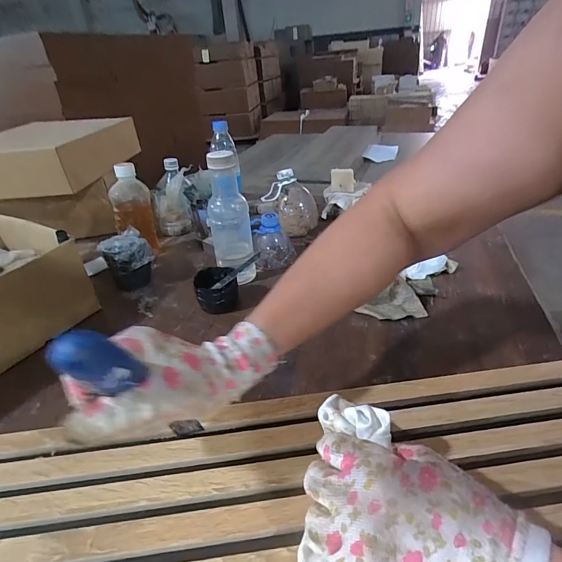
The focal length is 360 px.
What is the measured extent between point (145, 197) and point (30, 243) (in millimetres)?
193

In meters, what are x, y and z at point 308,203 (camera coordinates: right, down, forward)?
(0.054, -0.152, 0.706)

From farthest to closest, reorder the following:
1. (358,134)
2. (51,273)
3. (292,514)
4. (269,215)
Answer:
(358,134) > (269,215) > (51,273) > (292,514)

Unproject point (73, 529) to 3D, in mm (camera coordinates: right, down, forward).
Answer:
(-150, 180, 259)

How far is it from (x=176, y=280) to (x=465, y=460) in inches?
19.42

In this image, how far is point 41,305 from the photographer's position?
18.43 inches

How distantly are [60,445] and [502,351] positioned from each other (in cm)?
48.1

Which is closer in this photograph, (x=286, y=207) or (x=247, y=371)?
(x=247, y=371)

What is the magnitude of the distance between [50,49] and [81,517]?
1872 mm

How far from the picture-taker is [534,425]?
30.6 centimetres

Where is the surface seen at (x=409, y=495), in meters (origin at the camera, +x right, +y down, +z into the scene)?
(0.073, 0.122, 0.205)

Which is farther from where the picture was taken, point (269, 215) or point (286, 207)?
point (286, 207)

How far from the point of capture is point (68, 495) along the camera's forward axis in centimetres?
27.9

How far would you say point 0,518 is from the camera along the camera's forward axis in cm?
26.8

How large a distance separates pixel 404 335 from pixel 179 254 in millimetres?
445

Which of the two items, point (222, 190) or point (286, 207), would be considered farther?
point (286, 207)

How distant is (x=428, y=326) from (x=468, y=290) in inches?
4.40

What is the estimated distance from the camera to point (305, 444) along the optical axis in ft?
1.013

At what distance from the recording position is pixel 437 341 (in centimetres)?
46.2

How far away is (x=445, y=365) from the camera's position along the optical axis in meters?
0.419

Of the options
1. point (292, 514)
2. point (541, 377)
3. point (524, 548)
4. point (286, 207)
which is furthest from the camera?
point (286, 207)

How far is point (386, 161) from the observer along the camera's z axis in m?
1.391

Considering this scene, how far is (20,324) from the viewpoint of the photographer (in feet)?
1.477
